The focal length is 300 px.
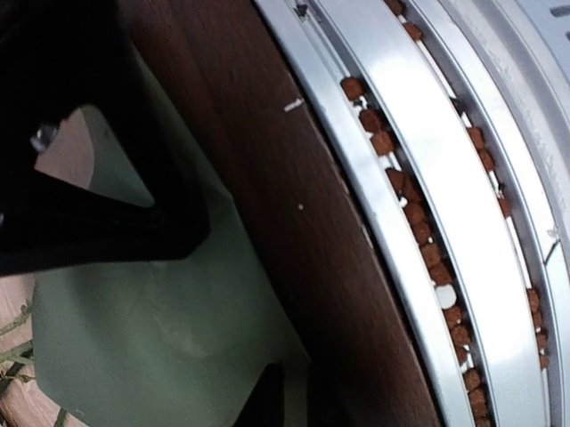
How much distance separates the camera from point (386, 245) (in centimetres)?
8.7

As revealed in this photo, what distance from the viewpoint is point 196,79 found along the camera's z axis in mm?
99

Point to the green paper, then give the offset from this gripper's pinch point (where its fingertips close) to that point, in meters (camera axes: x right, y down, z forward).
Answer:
(152, 321), offset (-0.053, -0.016, 0.006)

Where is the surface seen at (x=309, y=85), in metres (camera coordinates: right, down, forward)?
(0.006, -0.044, 0.090)

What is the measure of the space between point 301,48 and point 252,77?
0.064 ft

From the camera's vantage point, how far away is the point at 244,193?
0.317 feet

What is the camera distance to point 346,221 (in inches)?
3.55

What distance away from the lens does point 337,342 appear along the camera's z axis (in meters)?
0.09

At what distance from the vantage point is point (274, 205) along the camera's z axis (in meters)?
0.10

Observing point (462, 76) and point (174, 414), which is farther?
point (174, 414)

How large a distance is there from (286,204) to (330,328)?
0.141ft

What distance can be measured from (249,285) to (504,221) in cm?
8.4

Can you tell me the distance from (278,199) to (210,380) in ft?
0.23

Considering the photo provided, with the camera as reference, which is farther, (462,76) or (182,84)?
(182,84)

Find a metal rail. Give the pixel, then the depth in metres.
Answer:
(460, 222), 0.081 metres

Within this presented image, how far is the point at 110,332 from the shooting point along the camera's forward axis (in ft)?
0.33

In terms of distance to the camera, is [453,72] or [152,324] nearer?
[453,72]

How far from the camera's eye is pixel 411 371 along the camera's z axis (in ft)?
0.29

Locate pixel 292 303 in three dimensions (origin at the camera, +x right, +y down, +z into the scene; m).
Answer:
(0.000, 0.026, 0.095)
